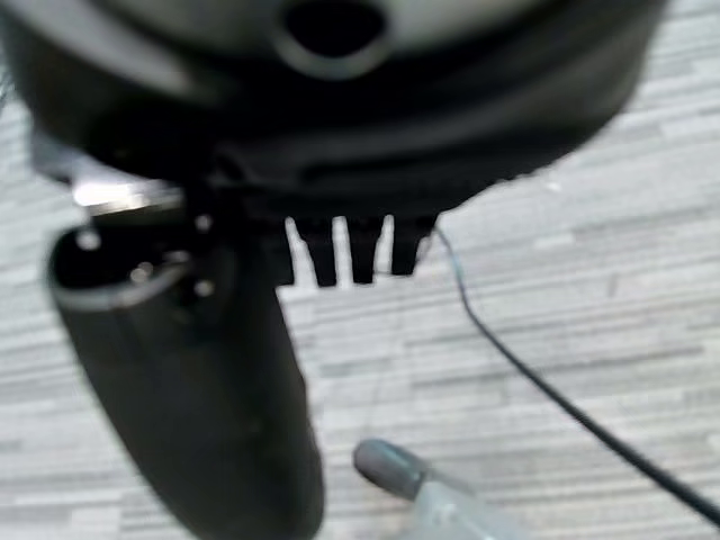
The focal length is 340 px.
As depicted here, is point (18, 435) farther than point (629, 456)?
Yes

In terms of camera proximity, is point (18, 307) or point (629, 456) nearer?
point (629, 456)

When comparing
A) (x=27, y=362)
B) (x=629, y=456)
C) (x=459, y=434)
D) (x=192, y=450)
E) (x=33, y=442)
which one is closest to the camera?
(x=192, y=450)

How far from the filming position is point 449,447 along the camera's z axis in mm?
496

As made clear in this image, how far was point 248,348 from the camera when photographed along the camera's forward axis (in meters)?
0.067

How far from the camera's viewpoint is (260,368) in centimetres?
7.0

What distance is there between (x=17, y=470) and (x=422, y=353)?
805 mm

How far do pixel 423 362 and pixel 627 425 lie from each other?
29.2cm

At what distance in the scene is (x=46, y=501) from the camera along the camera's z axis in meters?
0.597

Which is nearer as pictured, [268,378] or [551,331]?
[268,378]

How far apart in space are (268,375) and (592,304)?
1.942 feet

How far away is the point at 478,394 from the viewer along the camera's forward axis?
510mm

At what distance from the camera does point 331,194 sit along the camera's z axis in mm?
63

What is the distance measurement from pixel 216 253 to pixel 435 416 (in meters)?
0.514

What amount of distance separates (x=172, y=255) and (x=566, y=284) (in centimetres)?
60.3

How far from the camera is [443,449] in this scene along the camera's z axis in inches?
19.55

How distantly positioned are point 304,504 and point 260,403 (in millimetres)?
43

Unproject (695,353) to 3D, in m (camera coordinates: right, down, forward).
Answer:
(0.488, 0.102, 0.477)

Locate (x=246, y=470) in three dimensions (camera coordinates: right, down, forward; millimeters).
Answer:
(-25, 42, 76)

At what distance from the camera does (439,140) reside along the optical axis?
0.050 metres

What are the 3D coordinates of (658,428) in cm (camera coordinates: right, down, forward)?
(42.0, 20.2, 46.4)

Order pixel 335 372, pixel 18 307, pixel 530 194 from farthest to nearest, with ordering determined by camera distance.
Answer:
pixel 18 307 > pixel 530 194 > pixel 335 372

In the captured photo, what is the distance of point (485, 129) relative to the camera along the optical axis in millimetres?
48
